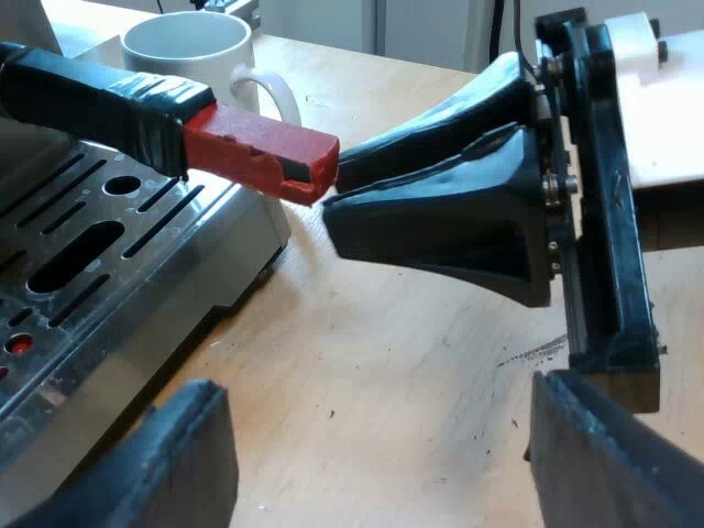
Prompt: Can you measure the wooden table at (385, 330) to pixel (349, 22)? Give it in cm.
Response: Somewhere around 111.4 cm.

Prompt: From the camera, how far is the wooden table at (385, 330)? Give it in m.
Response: Its depth is about 0.357 m.

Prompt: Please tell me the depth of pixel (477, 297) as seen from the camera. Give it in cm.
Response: It's 37.7 cm away.

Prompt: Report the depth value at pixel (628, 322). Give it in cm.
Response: Somewhere near 14.9 cm.

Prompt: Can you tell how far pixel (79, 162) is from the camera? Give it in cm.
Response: Somewhere near 37.4 cm.

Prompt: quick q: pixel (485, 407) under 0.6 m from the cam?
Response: Yes

